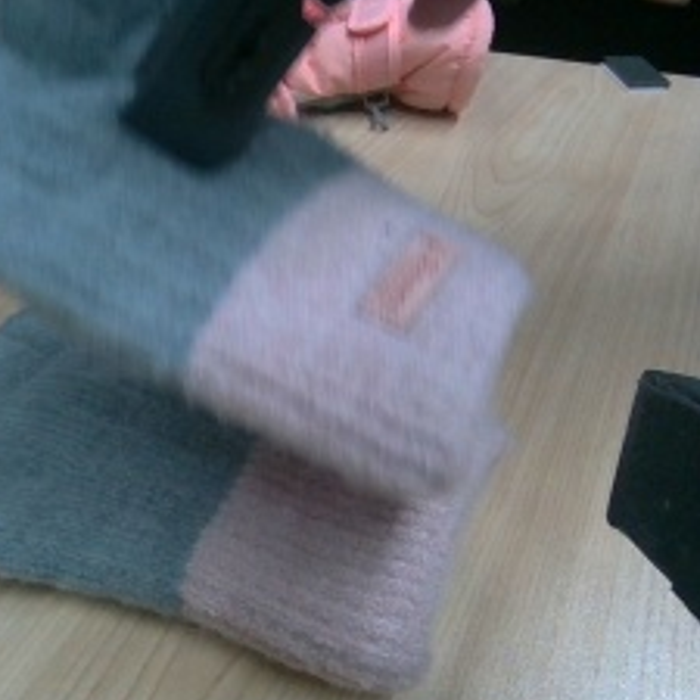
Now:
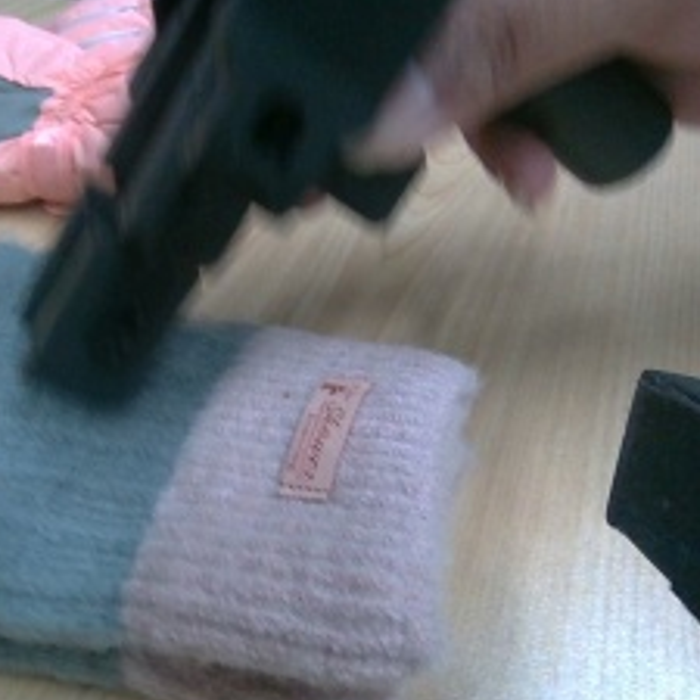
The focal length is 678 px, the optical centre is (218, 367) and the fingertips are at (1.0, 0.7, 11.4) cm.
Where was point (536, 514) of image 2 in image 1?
[583, 520]
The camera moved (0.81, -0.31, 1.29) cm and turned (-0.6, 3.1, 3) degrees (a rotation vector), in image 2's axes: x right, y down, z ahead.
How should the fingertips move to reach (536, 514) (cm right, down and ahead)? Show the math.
Same point in image 1: (583, 520)
Lens distortion: small
With the camera's turn undone = (583, 520) rotated by (0.6, -3.1, -3) degrees = (543, 491)
Parallax in y = 491 - 514 = -23 px
Pixels from centre = 491 - 367 = 124 px
Depth = (focal length * move down - pixels from centre * move ahead) / parallax = (678 * (-0.31) - 124 * 1.29) / (-23) = (-210.18 - 159.96) / (-23) = -370.14 / (-23) = 16.1 cm
Right of the camera = (x - centre x) * depth / focal length = (536 - 218) * 16.1 / 678 = 7.6 cm
Down from the camera = (y - centre y) * depth / focal length = (514 - 367) * 16.1 / 678 = 3.5 cm
From the fingertips = (right, down, depth) - fingertips = (7.6, 3.5, 16.1) - (1.0, 0.7, 11.4) = (6.6, 2.8, 4.7) cm
Between the fingers? no
